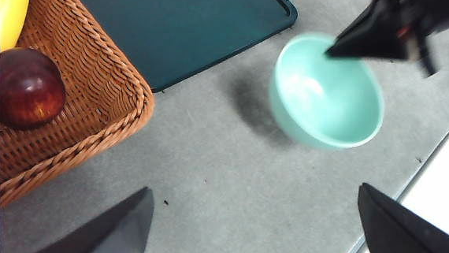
Would swinging the camera right bring the red apple closer to the middle of the image? Return JSON.
Answer: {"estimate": "no"}
As seen from the camera, a string stretched from the gripper to the red apple would run in which direction, right or left? Return JSON.
Answer: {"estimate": "left"}
